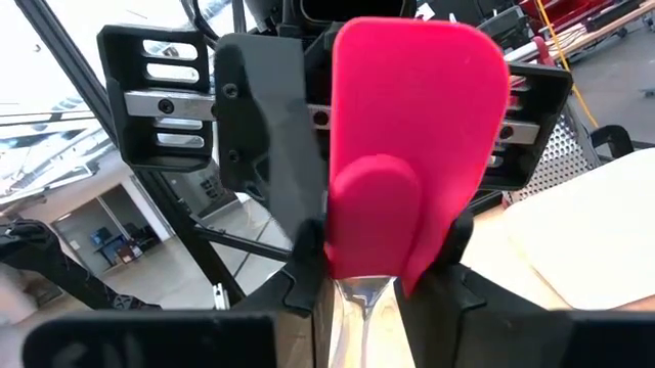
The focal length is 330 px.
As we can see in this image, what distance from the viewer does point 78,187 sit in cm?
427.2

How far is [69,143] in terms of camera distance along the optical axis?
4.131m

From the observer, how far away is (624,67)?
3.410 meters

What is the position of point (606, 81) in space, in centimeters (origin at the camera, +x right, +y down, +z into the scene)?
(282.8, -107.7, 333.4)

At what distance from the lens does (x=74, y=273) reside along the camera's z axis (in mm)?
636

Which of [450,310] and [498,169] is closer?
[450,310]

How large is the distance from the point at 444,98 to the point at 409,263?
0.135 feet

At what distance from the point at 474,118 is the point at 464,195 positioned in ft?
0.056

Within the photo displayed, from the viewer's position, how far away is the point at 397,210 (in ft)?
0.238

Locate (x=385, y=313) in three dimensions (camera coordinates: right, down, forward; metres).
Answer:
(0.088, 0.197, 0.512)

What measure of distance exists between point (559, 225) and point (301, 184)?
0.426 meters

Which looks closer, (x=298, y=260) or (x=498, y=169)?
(x=298, y=260)

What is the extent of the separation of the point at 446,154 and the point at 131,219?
17.333 feet

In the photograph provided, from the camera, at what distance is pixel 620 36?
437.7 centimetres

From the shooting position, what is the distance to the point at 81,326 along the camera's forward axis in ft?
0.114

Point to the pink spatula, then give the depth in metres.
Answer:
[415,133], 0.065 metres

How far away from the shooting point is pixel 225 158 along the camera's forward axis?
134 mm

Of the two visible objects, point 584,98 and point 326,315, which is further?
point 584,98
